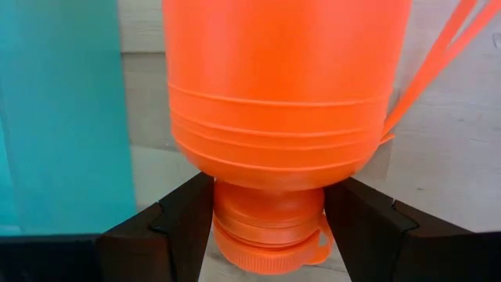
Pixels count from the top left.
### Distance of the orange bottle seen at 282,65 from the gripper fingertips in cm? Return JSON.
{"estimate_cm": 5.7}

